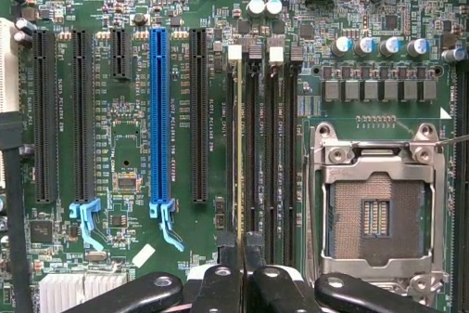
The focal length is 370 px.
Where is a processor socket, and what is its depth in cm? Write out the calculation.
Location: (377, 206)
Endpoints: (310, 212), (443, 213)
Size in the image = sqrt((443 - 310)^2 + (213 - 212)^2) = 133 px
Actual size: about 7.5 cm
Depth = focal length * actual size / size in the image = 370 * 7.5 / 133 = 20.9 cm
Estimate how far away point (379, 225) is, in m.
0.200
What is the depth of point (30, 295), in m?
0.202
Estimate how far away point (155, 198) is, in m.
0.193
